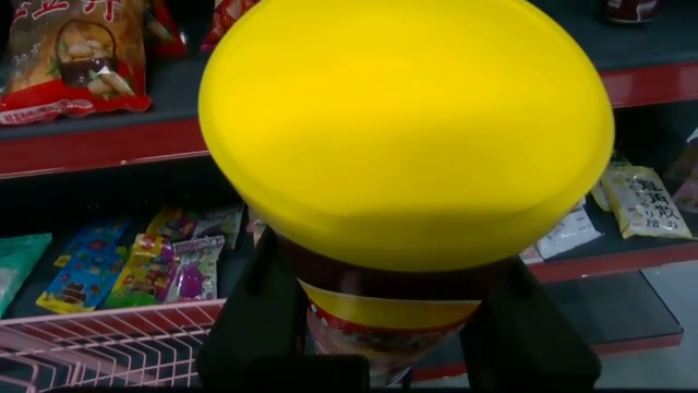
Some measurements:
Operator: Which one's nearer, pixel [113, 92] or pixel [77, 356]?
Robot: pixel [113, 92]
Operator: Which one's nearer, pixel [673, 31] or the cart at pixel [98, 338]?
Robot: pixel [673, 31]
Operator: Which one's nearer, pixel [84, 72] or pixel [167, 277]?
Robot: pixel [84, 72]
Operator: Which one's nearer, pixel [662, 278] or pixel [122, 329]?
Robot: pixel [122, 329]
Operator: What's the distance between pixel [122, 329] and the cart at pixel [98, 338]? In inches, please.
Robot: ~2.3 inches
